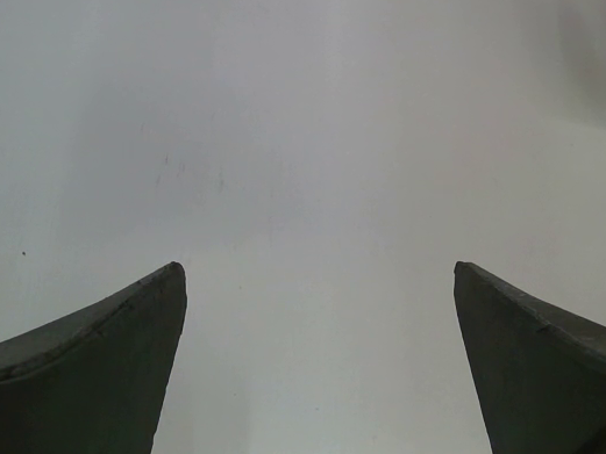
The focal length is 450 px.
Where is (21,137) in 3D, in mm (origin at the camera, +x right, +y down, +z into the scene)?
(-213, -68, 349)

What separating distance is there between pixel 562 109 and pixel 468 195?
0.518 feet

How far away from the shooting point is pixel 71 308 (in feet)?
1.066

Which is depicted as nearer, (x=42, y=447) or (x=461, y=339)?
(x=42, y=447)

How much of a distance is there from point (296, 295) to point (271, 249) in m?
0.041

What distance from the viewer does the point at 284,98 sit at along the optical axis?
397 millimetres

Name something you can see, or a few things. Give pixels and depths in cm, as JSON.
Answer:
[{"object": "table", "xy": [299, 113], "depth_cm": 39.6}]

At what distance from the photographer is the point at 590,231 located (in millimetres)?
419

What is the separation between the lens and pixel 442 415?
0.351m

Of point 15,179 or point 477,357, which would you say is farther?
point 15,179

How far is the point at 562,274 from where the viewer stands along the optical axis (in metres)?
0.401

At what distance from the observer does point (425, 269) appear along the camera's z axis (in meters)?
0.379

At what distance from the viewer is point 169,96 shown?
1.241 ft

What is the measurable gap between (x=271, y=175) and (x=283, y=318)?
11.6 cm

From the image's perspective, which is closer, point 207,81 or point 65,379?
point 65,379

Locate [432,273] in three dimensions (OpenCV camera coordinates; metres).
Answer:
(0.109, 0.039, 0.380)

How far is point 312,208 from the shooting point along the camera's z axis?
37.6cm

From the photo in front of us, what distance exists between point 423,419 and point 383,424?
0.110 ft
